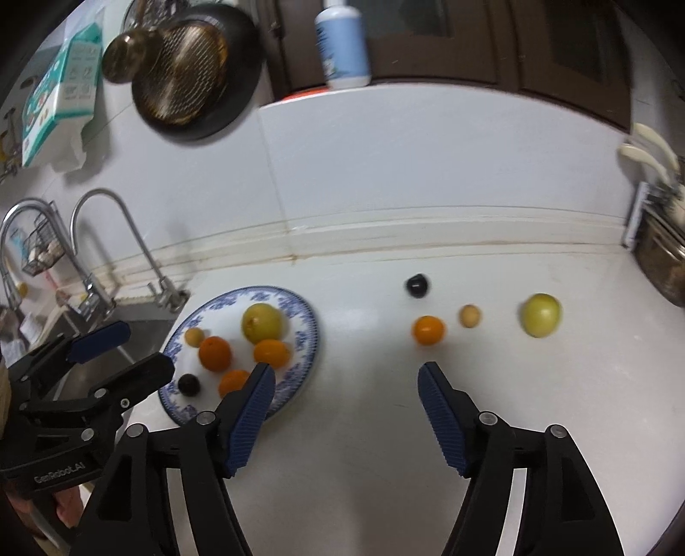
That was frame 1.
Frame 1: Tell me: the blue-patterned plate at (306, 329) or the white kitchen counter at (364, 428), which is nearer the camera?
white kitchen counter
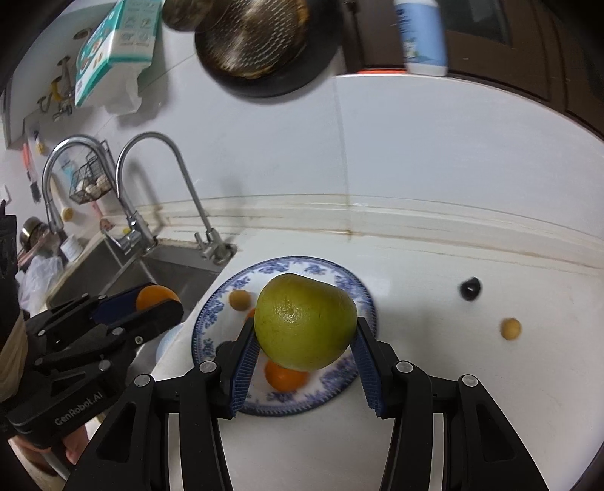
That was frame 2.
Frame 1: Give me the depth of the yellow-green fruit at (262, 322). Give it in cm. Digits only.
26.9
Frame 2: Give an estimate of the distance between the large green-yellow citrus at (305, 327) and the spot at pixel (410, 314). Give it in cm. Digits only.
20.1
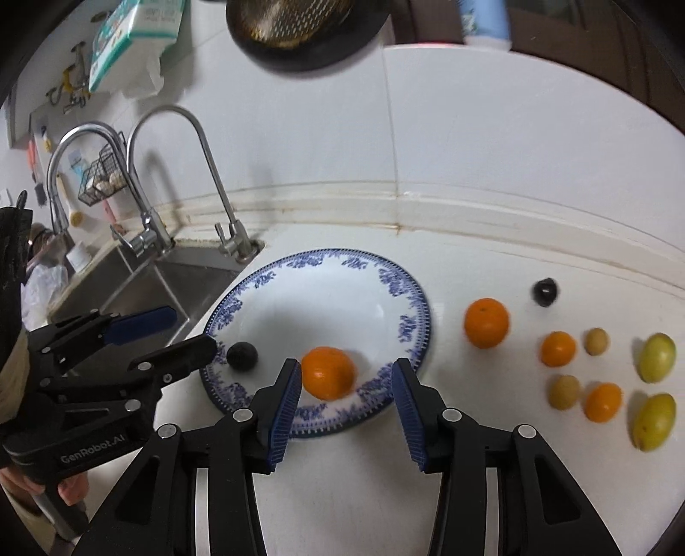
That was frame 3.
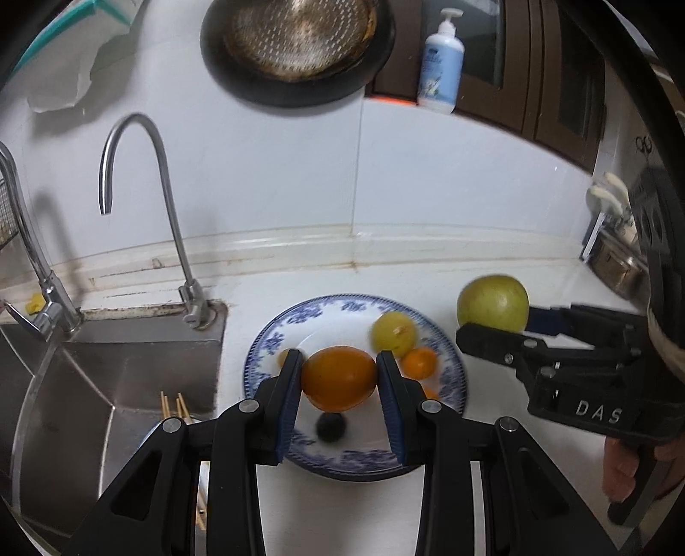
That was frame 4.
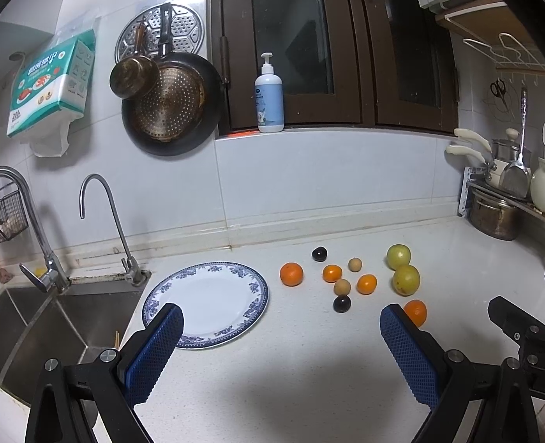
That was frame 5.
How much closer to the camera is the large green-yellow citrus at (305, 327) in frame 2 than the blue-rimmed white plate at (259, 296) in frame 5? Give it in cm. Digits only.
27.6
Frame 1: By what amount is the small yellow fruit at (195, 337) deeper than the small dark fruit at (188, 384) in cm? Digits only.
5.7
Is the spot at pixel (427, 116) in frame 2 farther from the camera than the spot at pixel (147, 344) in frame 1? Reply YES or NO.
NO.
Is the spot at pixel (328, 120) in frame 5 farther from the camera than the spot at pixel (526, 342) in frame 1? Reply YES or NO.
YES.
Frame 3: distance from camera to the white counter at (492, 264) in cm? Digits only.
27.1
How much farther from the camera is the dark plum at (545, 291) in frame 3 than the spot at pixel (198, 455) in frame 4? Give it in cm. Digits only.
14.2
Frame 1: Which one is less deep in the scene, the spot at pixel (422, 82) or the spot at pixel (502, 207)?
spot at pixel (422, 82)
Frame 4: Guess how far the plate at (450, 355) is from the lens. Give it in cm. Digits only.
25.7
